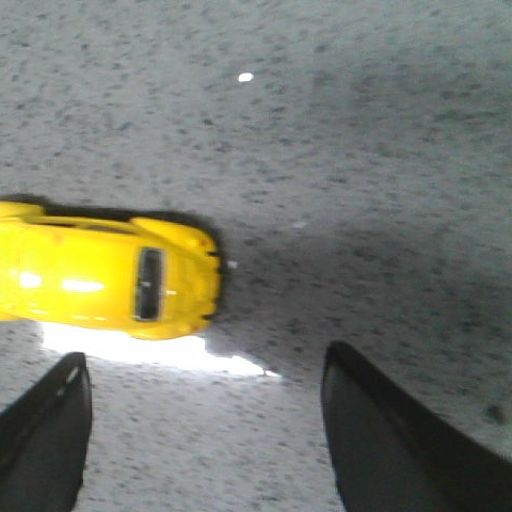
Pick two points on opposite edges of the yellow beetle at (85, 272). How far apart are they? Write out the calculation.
True span ≈ 3.9 cm
Edge pixels: (79, 325), (92, 219)
Apparent span = √((92 - 79)² + (325 - 219)²) = 107 px
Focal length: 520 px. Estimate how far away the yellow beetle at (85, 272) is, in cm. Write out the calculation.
Depth = focal length · true span / apparent span = 520 · 3.9 / 107 = 19.0 cm
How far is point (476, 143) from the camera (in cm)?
19.6
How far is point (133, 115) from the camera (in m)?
0.22
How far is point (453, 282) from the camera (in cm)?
19.7
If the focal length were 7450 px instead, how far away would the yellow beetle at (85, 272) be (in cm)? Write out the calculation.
Depth = focal length · true span / apparent span = 7450 · 3.9 / 107 = 271.5 cm
